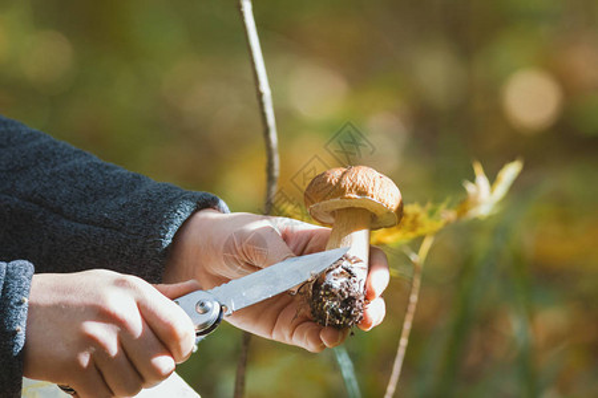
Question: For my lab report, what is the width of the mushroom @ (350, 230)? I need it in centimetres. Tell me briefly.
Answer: The span of the mushroom @ (350, 230) from edge to edge is 4.3 centimetres.

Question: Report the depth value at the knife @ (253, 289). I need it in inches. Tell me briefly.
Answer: In camera coordinates, the knife @ (253, 289) has a depth of 17.2 inches.

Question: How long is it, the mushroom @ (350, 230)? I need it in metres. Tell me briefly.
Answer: Physically, the mushroom @ (350, 230) is about 0.082 metres in length.

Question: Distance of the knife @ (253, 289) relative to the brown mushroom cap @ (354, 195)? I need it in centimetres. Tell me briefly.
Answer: Taking depth into account, the brown mushroom cap @ (354, 195) and the knife @ (253, 289) are 6.9 centimetres apart.

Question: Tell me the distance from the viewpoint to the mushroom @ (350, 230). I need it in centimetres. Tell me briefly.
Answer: The range from the camera to the mushroom @ (350, 230) is 46.4 centimetres.

